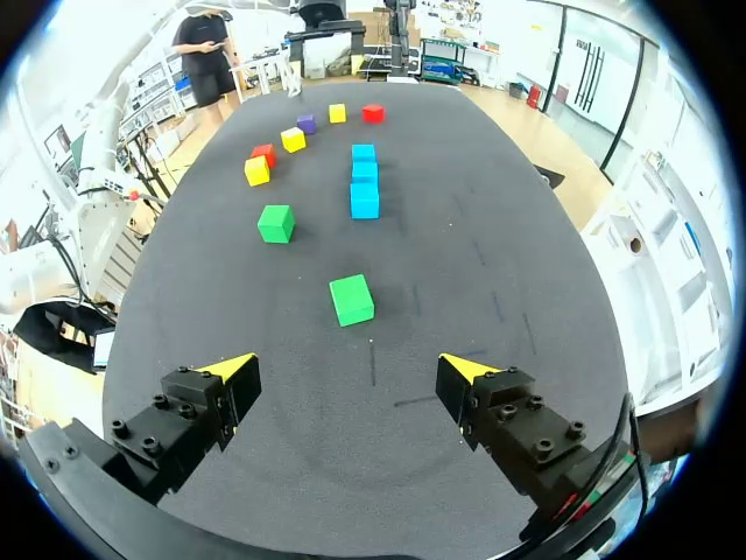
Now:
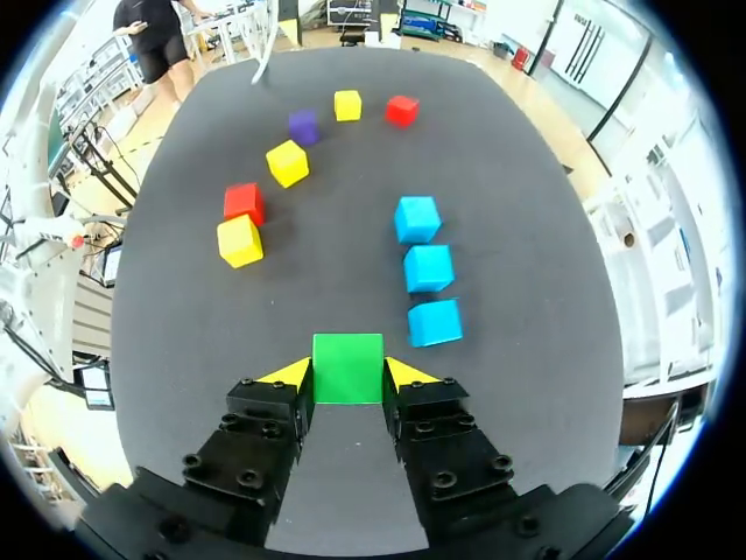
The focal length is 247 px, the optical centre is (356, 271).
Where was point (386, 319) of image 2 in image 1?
[335, 207]
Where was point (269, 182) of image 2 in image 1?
[280, 148]
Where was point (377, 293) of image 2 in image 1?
[332, 195]
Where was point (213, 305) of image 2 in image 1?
[231, 204]
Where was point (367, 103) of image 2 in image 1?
[355, 112]
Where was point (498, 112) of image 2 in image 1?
[461, 115]
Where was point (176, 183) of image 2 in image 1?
[222, 154]
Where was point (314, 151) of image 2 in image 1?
[311, 137]
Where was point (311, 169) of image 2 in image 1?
[307, 145]
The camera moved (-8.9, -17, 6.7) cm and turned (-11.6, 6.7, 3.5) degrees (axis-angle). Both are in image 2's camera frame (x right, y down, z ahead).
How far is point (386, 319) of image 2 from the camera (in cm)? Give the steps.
Match in image 1: (335, 207)
Lens distortion: small
Corrected for the turn = (335, 207) rotated by (11.6, -6.7, -3.5) degrees = (297, 151)
Shift in y = 151 − 319 = -168 px
Pixels from centre = 151 − 271 = -120 px
Depth = (focal length × move down − pixels from centre × move ahead) / shift = (247 × (-17) − (-120) × 6.7) / (-168) = (-4199 − (-804)) / (-168) = -3395 / (-168) = 20.2 cm
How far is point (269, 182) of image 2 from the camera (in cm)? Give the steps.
Match in image 1: (280, 148)
Lens distortion: too large to triangulate
Depth by eye ≈ 23.7 cm
